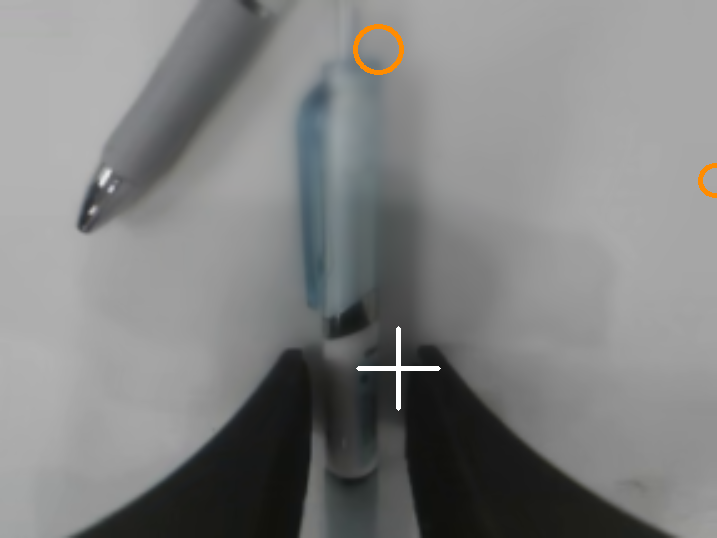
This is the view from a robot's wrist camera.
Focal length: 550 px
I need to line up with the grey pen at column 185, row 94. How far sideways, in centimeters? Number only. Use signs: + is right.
-3.0

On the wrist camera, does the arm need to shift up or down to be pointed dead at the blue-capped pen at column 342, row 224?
up

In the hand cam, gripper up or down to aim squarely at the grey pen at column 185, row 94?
up

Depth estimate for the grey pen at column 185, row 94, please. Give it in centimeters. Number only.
10.0

